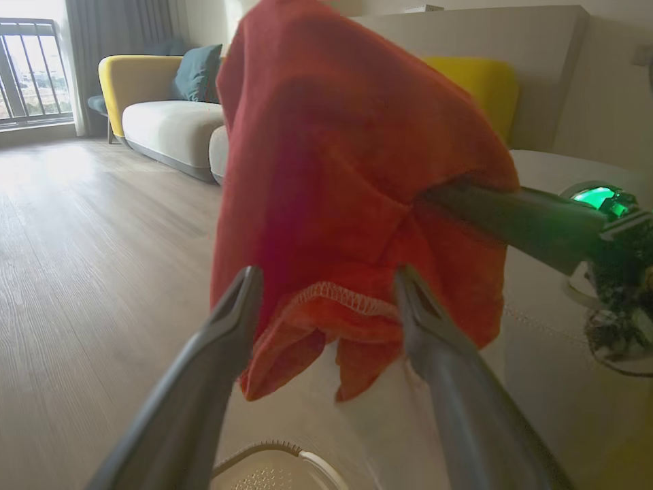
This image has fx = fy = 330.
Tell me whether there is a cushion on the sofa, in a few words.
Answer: Yes, there is.
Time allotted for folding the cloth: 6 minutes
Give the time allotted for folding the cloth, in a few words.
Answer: 6 minutes
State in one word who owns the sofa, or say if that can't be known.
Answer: Unknown
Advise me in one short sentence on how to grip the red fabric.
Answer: Pinch a loose fold gently between the fingers and avoid hitting the dark arm holding it.
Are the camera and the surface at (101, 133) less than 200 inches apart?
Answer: yes
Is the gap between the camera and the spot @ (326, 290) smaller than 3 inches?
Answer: no
